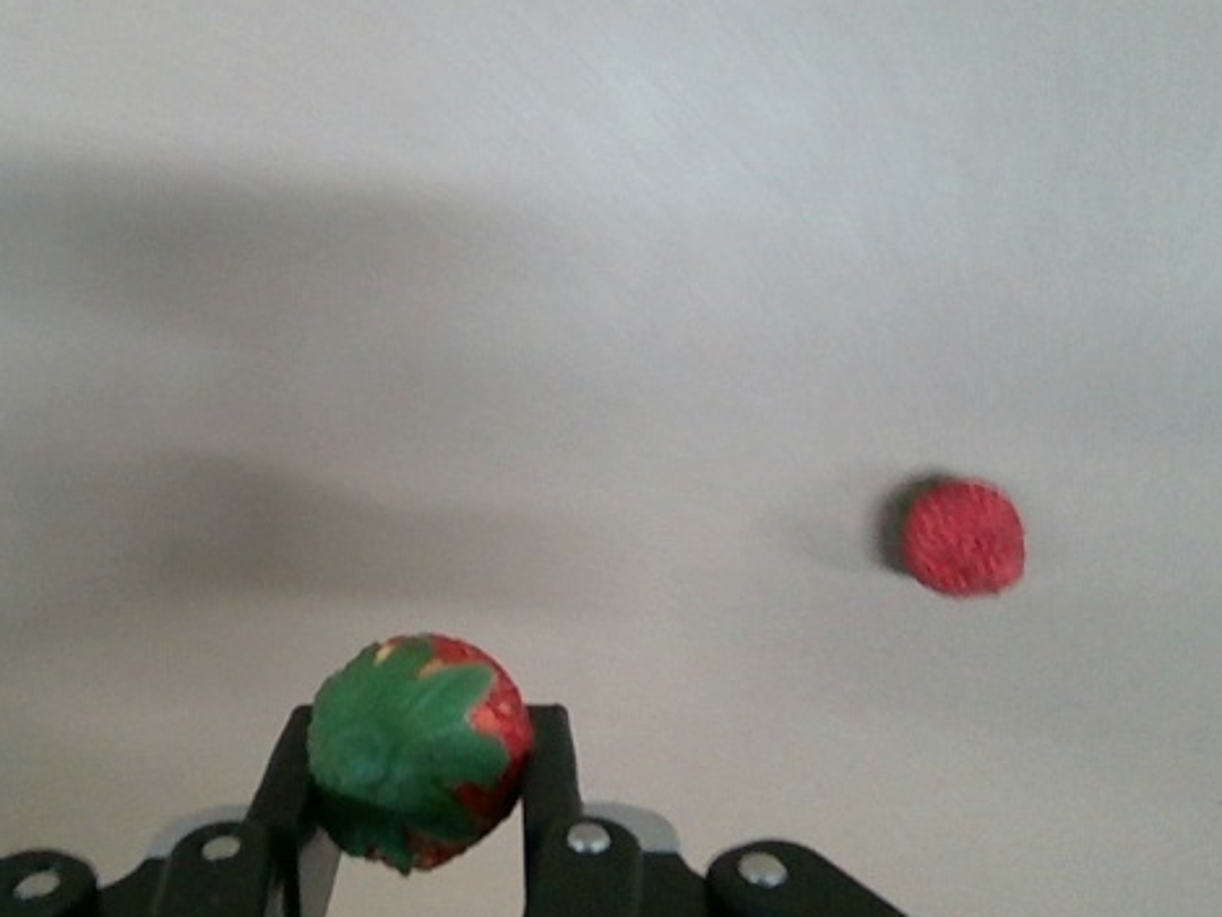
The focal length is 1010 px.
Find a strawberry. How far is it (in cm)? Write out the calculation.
Location: (412, 754)
Endpoints: (368, 647), (468, 848)
Size in pixels = √((468 - 368)² + (848 - 647)²) = 225 px
Real size ≈ 3.1 cm
Distance = focal length × real size / size in pixels = 1010 × 3.1 / 225 = 13.9 cm
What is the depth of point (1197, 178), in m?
0.259
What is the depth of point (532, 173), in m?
0.255
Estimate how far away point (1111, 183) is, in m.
0.259
